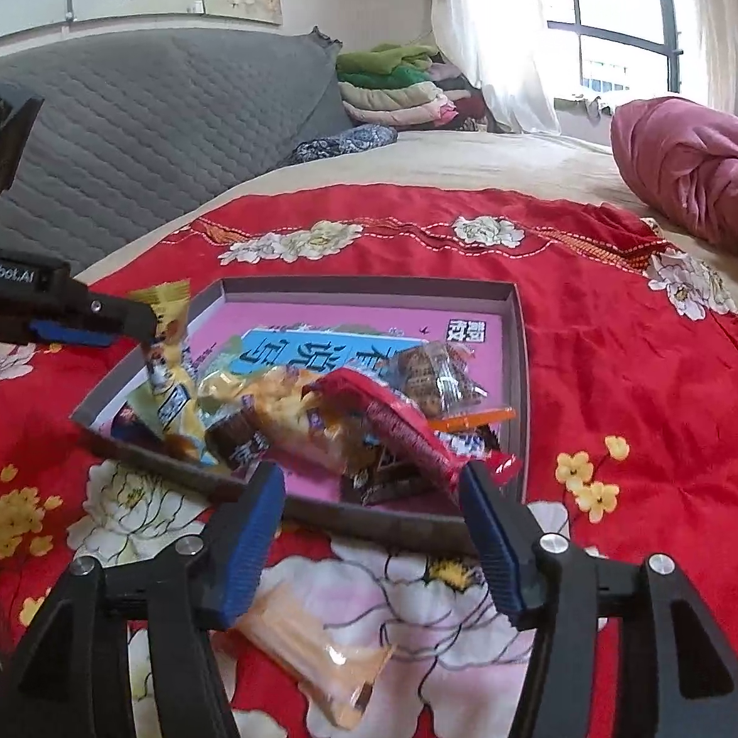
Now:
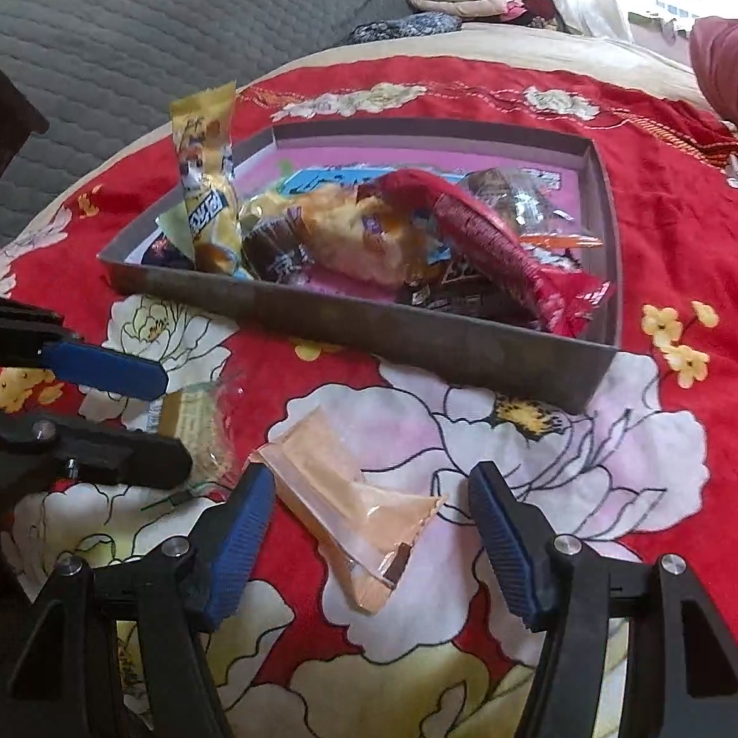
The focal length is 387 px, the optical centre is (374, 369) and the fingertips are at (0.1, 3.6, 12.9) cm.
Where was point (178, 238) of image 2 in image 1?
[146, 417]
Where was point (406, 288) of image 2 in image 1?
[347, 478]
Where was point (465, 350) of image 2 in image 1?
[398, 531]
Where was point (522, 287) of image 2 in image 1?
[441, 481]
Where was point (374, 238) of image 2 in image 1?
[317, 435]
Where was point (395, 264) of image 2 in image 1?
[337, 457]
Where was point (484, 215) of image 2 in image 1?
[407, 420]
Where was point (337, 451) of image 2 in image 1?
[305, 617]
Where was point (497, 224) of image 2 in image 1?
[419, 426]
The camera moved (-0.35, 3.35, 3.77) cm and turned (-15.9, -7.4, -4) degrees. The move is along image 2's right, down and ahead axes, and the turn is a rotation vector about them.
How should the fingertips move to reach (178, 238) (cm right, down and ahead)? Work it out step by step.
In image 1: (146, 417)
Lens distortion: too large to triangulate
Depth ≈ 19.2 cm
Right of the camera ≈ -11.2 cm
Down from the camera ≈ -7.5 cm
From the fingertips = (right, down, depth) - fingertips = (-11.2, -7.5, 19.2) - (0.1, 3.6, 12.9) = (-11.3, -11.1, 6.3) cm
Between the fingers? no
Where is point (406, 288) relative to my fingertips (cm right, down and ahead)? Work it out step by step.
In image 1: (347, 478)
Lens distortion: small
Corrected for the turn = (347, 478) rotated by (15.9, 7.4, 4) degrees = (394, 367)
Disparity in y = 367 - 288 = 79 px
Pixels from centre = 367 - 369 = -2 px
Depth = (focal length × move down - pixels from centre × move ahead) / disparity = (387 × 3.35 - (-2) × 3.77) / 79 = (1296.45 - (-7.54)) / 79 = 1303.99 / 79 = 16.5 cm
Right of the camera = (x - centre x) × depth / focal length = (406 - 374) × 16.5 / 387 = 1.4 cm
Down from the camera = (y - centre y) × depth / focal length = (288 - 369) × 16.5 / 387 = -3.5 cm
From the fingertips = (right, down, depth) - fingertips = (1.4, -3.5, 16.5) - (0.1, 3.6, 12.9) = (1.3, -7.1, 3.6) cm
Between the fingers? no
